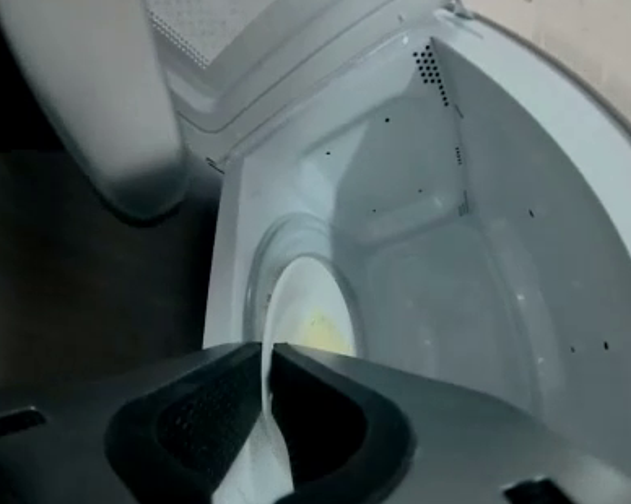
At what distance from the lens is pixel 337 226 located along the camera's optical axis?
1.083 ft

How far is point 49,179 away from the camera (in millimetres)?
98

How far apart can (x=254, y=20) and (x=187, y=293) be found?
0.21 meters

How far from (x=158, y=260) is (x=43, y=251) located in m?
0.08

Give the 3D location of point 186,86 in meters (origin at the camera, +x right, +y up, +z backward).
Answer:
(-0.100, 0.133, -0.154)

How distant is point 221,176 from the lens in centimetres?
24.0

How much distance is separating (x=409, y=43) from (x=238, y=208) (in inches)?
7.00

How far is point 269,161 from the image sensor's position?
0.22 m

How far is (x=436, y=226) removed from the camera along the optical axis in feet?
1.14

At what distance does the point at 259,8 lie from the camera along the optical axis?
0.12 meters

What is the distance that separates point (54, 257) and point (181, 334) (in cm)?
10.0

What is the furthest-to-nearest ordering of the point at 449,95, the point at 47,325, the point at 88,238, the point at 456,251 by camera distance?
the point at 456,251
the point at 449,95
the point at 88,238
the point at 47,325

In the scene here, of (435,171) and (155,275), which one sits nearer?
(155,275)

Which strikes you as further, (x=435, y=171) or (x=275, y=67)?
(x=435, y=171)

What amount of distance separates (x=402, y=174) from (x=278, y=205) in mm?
156

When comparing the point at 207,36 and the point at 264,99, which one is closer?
the point at 207,36

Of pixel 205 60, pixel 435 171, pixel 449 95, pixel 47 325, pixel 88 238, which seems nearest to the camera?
pixel 47 325

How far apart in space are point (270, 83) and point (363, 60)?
73 millimetres

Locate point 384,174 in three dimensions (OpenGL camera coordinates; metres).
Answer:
(0.083, 0.089, -0.281)

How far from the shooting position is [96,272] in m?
0.12

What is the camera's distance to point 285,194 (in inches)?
9.41

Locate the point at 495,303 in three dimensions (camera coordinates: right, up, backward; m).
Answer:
(0.216, -0.064, -0.273)

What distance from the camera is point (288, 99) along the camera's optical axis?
0.576 feet
